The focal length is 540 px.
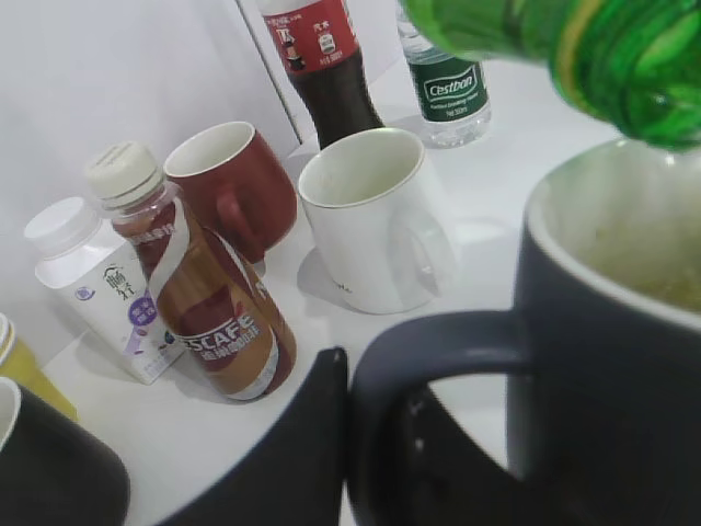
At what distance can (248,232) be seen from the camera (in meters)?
0.40

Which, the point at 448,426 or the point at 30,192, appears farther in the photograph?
the point at 30,192

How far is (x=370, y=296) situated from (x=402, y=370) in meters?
0.25

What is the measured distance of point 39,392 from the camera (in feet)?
1.10

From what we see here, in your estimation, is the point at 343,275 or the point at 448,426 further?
the point at 343,275

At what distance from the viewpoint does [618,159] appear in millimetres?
113

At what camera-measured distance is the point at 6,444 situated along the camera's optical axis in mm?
241

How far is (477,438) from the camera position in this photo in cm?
26.2

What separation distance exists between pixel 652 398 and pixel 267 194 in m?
0.38

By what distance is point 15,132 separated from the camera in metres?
0.38

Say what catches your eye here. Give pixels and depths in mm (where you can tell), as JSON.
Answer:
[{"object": "white mug", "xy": [378, 219], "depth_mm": 299}, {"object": "sprite", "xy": [613, 56]}, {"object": "red mug", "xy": [236, 186], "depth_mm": 402}, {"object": "cola bottle", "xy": [330, 66], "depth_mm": 404}, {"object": "white bottle", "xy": [93, 289], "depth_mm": 325}, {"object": "brown coffee bottle", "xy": [192, 279], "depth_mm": 276}]

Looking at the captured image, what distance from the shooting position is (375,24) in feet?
2.08

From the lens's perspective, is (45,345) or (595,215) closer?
(595,215)

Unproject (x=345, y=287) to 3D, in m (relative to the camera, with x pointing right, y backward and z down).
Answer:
(-0.003, -0.343, 0.027)

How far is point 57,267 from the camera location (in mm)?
322

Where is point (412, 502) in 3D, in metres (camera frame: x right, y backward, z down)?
(0.008, -0.066, 0.031)

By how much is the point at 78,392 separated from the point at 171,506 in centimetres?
14.1

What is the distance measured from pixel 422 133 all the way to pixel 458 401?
0.971ft
